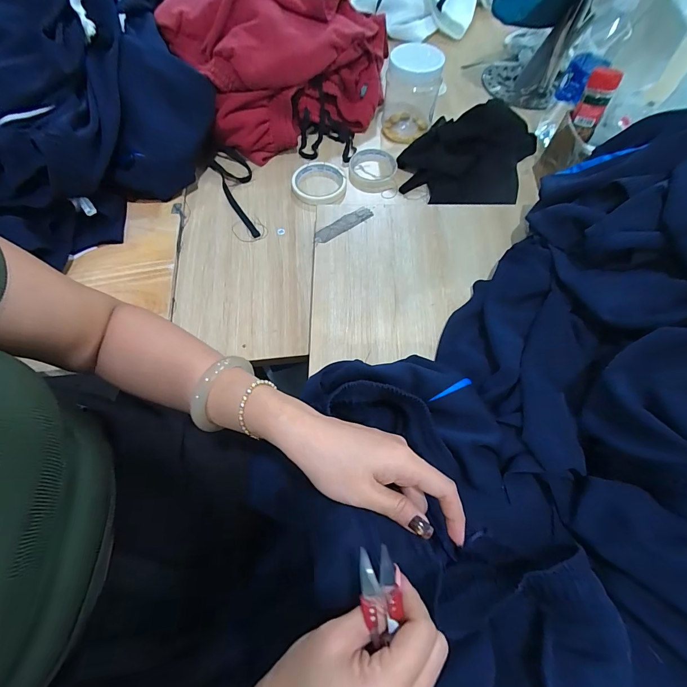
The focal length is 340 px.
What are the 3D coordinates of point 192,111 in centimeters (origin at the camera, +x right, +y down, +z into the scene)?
(-23.7, -36.3, 53.7)

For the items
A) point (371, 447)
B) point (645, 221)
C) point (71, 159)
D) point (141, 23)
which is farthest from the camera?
point (141, 23)

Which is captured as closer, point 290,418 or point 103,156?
point 290,418

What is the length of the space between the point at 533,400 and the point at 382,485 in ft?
0.66

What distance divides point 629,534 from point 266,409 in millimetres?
313

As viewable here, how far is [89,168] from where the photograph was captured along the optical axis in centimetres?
50.0

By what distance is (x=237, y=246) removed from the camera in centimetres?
55.4

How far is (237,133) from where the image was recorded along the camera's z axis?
597 mm

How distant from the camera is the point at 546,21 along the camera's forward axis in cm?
62.4

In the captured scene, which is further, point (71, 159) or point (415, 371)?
point (71, 159)

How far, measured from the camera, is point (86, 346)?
284mm

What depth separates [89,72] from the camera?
51.0cm

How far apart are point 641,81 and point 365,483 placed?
2.768 ft

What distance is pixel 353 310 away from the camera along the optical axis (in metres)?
0.45

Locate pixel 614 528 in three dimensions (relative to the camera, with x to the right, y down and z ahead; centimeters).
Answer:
(22.8, 15.5, 28.8)

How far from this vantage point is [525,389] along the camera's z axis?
363mm

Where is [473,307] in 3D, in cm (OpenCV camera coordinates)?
(16.8, -4.6, 44.1)

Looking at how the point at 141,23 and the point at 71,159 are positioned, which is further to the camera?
the point at 141,23

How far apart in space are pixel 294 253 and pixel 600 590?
0.51m

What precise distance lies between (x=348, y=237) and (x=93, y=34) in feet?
1.62

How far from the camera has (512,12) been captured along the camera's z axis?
1.995ft

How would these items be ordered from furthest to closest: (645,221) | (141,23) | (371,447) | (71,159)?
(141,23) > (71,159) > (645,221) > (371,447)

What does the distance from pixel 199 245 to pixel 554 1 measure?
0.74 meters
